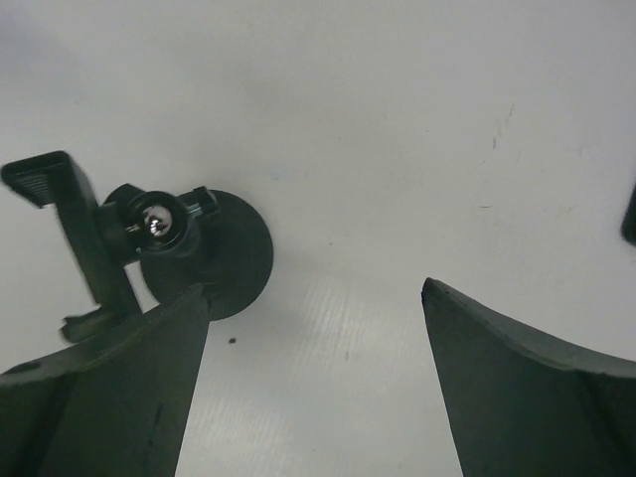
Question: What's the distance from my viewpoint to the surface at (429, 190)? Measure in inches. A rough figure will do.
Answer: About 15 in

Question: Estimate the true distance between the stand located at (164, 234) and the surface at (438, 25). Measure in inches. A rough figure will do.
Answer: About 15 in

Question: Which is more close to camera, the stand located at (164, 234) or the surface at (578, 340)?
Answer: The stand located at (164, 234)

